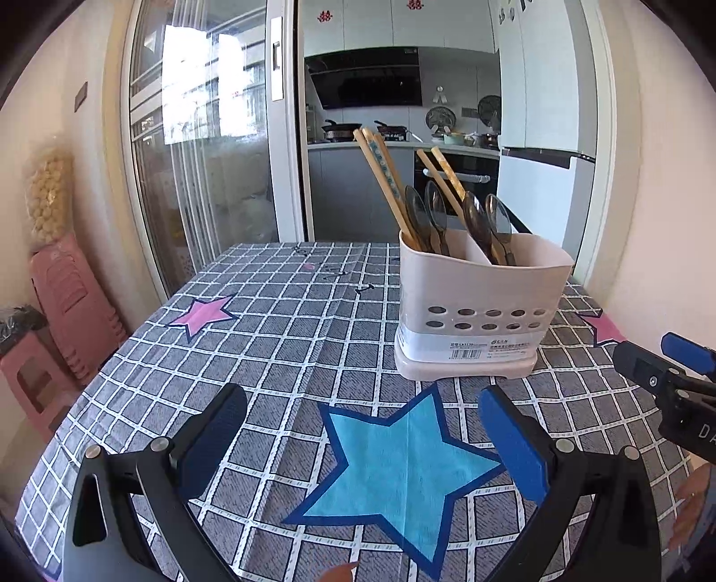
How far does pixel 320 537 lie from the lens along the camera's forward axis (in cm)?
13.6

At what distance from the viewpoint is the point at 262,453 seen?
7.59 inches

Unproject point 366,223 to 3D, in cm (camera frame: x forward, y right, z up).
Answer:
(201.6, 3.8, 62.5)

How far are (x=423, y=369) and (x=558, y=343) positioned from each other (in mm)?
198

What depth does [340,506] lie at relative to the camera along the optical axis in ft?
0.52

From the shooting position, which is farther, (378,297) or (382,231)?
(382,231)

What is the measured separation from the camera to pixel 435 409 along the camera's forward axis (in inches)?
8.99

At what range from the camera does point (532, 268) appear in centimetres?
18.1

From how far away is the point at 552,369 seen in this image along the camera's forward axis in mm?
250

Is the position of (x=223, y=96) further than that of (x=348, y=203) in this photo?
No

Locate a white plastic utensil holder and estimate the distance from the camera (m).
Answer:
[475, 309], 0.210 m

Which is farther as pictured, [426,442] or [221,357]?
[221,357]

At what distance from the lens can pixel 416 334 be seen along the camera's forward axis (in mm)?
236

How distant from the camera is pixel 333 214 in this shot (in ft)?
6.68

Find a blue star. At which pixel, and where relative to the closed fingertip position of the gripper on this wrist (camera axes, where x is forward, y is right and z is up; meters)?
(402, 470), offset (0.051, 0.032, -0.089)

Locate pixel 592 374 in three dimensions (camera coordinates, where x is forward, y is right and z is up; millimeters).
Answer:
(233, 273, -81)

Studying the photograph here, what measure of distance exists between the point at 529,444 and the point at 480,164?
1.97 meters

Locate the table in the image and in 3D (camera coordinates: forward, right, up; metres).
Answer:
(251, 349), at (0.302, -0.128, -0.051)

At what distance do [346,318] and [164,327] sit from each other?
280 millimetres

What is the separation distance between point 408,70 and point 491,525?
2.54 m
